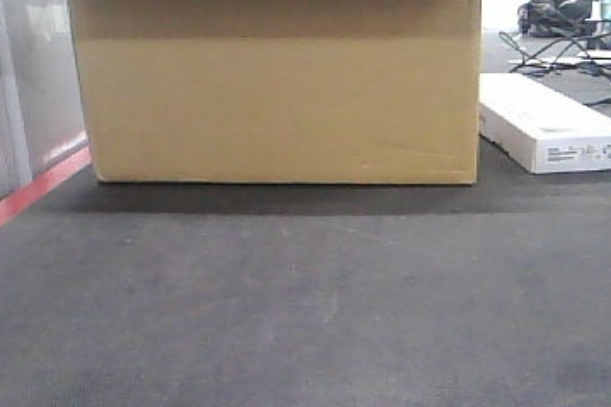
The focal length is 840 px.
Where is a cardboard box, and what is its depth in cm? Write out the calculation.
Location: (225, 70)
Edge pixels: (79, 73), (477, 73)
Size in the image = 477 - 79 = 398 px
Physical size: about 44.6 cm
Depth = focal length * physical size / size in the image = 840 * 44.6 / 398 = 94.1 cm
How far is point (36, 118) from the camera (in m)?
1.120
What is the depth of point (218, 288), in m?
0.695
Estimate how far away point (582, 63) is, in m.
2.055
